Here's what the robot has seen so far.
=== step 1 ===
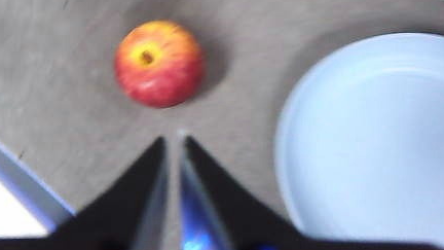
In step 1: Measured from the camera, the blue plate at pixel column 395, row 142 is 364 millimeters away.
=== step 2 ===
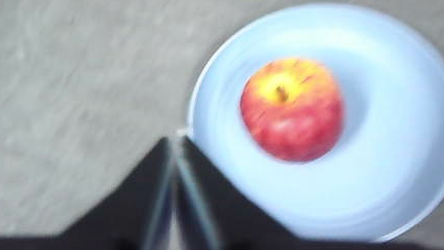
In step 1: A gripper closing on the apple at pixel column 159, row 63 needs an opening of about 74 millimeters.
